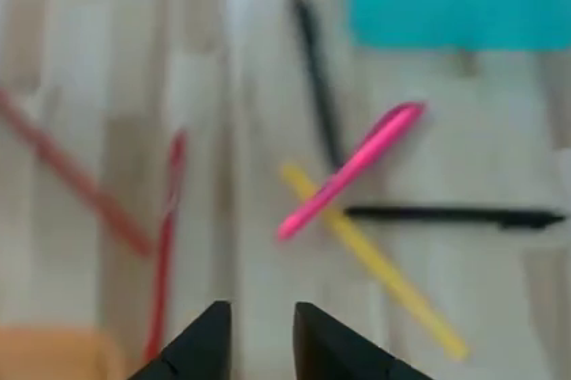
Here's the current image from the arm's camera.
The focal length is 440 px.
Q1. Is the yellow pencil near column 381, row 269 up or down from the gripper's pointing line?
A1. down

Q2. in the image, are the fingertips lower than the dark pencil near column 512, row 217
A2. yes

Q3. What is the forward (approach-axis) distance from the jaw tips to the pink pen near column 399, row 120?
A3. roughly 20.3 cm

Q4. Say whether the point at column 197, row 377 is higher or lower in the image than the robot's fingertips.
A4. lower

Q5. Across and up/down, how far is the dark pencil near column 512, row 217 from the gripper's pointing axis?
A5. right by 17.1 cm, down by 2.2 cm

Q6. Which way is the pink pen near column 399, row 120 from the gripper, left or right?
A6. right

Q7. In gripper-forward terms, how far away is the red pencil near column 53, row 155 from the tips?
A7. roughly 19.4 cm

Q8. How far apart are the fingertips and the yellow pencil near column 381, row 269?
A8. roughly 18.8 cm

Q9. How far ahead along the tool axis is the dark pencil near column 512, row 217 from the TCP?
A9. roughly 17.4 cm

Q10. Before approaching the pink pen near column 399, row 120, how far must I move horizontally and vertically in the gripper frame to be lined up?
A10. right by 10.1 cm, up by 3.6 cm

